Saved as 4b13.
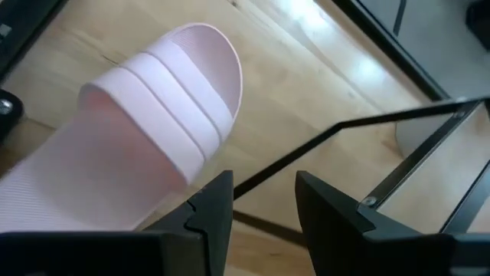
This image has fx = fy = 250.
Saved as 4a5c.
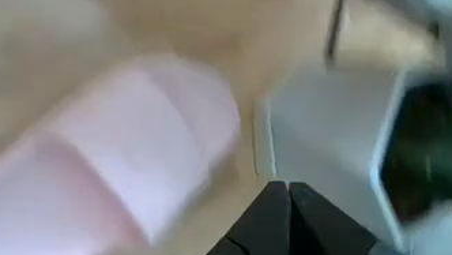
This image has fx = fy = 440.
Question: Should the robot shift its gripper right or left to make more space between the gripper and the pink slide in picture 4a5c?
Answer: right

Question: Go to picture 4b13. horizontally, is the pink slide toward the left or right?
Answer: left

